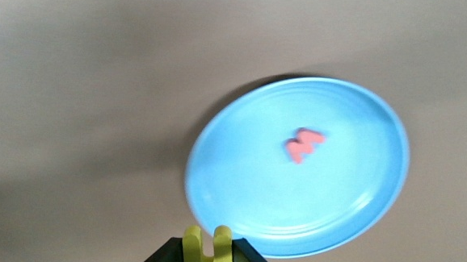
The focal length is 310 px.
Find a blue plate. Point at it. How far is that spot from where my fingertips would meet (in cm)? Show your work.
Where the fingertips would meet: at (208, 247), depth ≈ 16.4 cm
Blue plate: at (300, 164), depth ≈ 29.6 cm
Ahead = object depth - fingertip depth = 29.6 - 16.4 = 13.2 cm
Right of the fingertips ≈ 7.8 cm
Down from the fingertips ≈ -3.1 cm
Total distance = sqrt(ahead^2 + right^2 + down^2) = sqrt(13.2^2 + 7.8^2 + (-3.1)^2) = 15.6 cm
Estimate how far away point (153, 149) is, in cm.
28.5
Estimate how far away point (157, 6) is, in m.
0.228
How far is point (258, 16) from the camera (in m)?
0.235
